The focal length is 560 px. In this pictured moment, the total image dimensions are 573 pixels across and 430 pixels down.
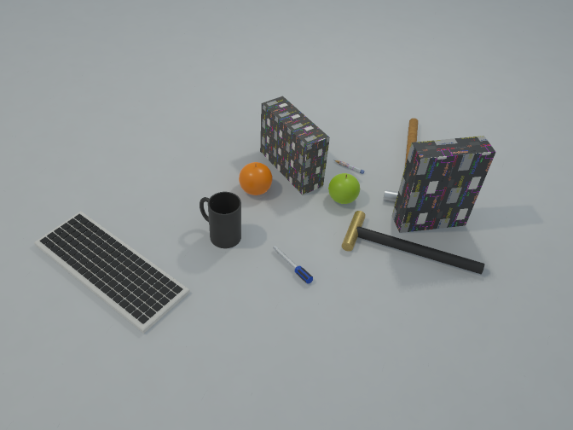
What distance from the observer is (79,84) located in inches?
66.12

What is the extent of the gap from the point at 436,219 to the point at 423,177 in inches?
5.99

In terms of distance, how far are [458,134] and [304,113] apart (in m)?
0.435

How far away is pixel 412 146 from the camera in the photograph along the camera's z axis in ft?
3.902

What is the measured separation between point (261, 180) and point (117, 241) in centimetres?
36.3

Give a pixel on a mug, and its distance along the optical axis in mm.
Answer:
(223,224), 1194 mm

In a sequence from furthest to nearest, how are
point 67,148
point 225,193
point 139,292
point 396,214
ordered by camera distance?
point 67,148 → point 396,214 → point 225,193 → point 139,292

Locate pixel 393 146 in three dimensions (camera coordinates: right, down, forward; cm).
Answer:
(29.1, -18.8, 154.0)

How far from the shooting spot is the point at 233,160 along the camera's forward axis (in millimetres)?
1464

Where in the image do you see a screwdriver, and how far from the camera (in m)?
[298,269], 1.197 m

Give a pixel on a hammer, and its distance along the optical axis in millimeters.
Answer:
(404, 246), 1256 millimeters

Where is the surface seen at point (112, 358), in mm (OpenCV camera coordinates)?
(-330, 273, 1041)

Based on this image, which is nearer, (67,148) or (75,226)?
(75,226)

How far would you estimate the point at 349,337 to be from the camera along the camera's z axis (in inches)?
43.56

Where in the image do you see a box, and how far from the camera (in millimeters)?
(293, 144), 1325 millimeters

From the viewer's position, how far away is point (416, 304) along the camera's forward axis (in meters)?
1.173

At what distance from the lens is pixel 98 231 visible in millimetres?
1241

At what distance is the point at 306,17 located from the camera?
2051 mm

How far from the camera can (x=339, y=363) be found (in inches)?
41.95

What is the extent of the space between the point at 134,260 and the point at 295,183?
1.454 feet

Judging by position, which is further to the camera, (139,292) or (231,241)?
(231,241)
